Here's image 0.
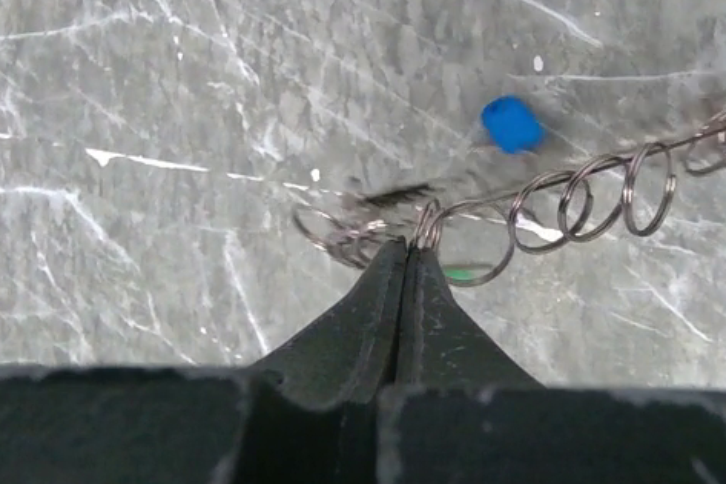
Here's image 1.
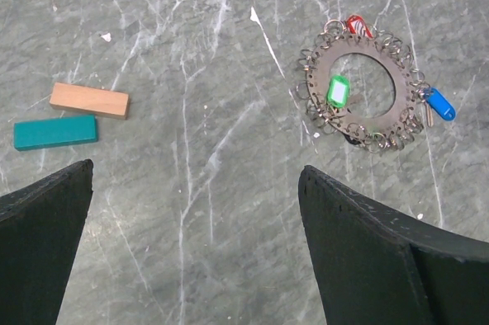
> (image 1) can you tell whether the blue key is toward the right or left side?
Right
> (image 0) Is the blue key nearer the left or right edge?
Right
